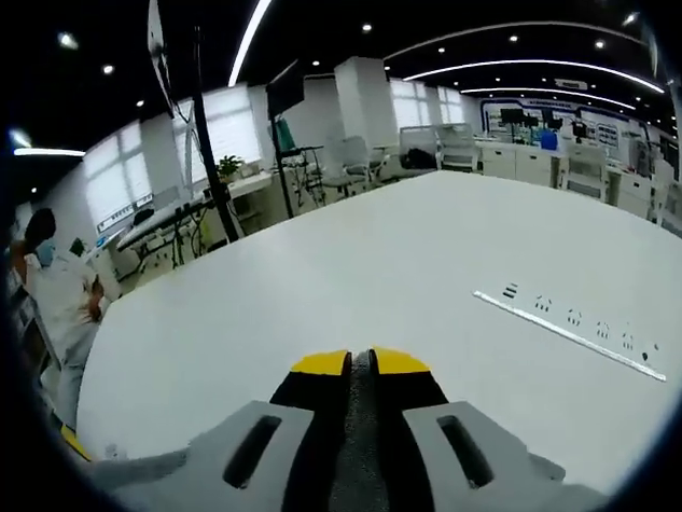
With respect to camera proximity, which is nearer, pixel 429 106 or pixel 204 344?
pixel 204 344

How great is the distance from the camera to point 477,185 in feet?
1.836

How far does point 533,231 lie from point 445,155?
2.386m

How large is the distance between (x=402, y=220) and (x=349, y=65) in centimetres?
441.9

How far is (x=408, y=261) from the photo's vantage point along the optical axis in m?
0.293

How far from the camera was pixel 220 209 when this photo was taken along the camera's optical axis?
0.649 m

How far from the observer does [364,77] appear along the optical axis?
10.584 ft

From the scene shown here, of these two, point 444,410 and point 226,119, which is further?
point 226,119

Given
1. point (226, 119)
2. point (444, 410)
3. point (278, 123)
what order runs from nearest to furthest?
1. point (444, 410)
2. point (278, 123)
3. point (226, 119)

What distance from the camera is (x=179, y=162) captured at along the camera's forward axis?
10.659 ft

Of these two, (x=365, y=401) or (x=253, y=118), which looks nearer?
(x=365, y=401)

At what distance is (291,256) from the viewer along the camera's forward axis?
14.75 inches

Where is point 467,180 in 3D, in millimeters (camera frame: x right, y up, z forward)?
(404, 242, 627)

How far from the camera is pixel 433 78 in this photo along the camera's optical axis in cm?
440.1

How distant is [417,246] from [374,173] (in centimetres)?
331.2

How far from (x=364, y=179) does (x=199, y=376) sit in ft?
9.739

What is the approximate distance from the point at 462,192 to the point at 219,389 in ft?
2.074

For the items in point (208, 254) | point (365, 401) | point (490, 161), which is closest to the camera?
point (365, 401)

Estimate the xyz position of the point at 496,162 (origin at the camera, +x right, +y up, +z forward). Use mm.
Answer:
(1625, 981, 1851)

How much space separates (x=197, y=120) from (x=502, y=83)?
7.220 meters

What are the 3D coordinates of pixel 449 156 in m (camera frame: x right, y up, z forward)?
(1.220, 1.117, 2.196)

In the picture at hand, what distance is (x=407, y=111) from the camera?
182.20 inches

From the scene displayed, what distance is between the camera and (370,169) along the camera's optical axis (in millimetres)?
3096
